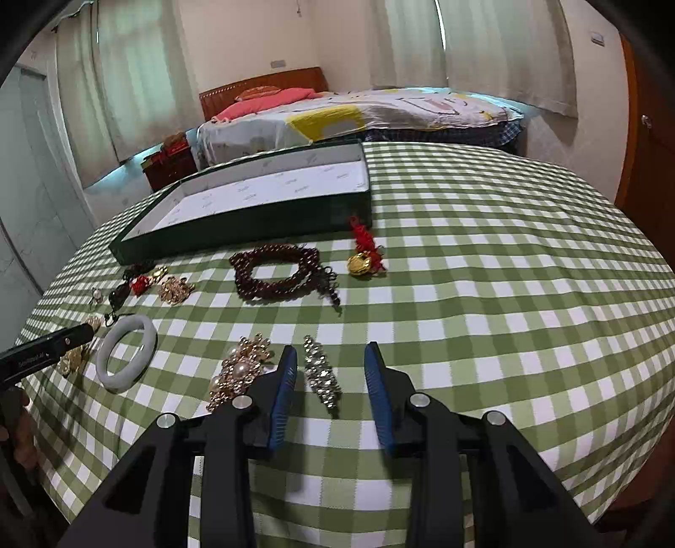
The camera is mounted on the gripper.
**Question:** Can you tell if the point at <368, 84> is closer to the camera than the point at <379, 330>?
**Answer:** no

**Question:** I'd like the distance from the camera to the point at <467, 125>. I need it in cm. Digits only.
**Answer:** 80.3

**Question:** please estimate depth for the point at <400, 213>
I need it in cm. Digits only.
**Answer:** 23.0

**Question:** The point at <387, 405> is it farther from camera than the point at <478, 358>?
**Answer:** no

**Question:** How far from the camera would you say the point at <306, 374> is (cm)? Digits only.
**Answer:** 12.6

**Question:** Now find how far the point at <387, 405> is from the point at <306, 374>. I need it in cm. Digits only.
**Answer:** 5.8

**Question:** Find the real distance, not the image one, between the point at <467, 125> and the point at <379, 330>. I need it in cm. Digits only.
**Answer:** 111.4

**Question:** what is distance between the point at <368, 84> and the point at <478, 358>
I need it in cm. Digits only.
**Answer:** 260.1

